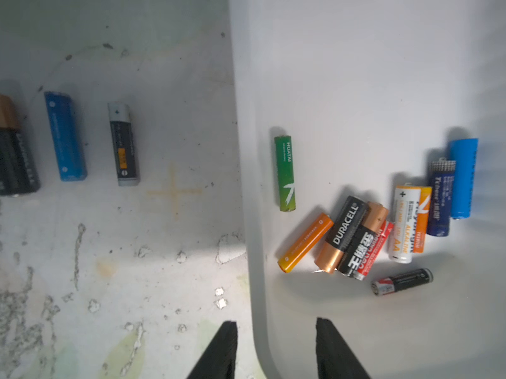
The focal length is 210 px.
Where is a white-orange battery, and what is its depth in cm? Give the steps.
Position in the image: (406, 192)
Endpoints: (398, 262), (408, 185)
Span in the image = sqrt((408 - 398)^2 + (262 - 185)^2) = 78 px
True span: about 4.8 cm
Depth = focal length * true span / span in the image = 210 * 4.8 / 78 = 12.9 cm
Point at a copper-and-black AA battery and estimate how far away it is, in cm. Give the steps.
Position in the image: (363, 238)
Endpoints: (346, 275), (380, 204)
Span in the image = sqrt((380 - 346)^2 + (275 - 204)^2) = 79 px
True span: about 4.8 cm
Depth = focal length * true span / span in the image = 210 * 4.8 / 79 = 12.8 cm
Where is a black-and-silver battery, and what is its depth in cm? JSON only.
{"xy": [125, 159], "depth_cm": 11.7}
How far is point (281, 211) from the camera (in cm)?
13.7
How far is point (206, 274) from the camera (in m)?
0.142
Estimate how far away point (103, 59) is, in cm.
11.6
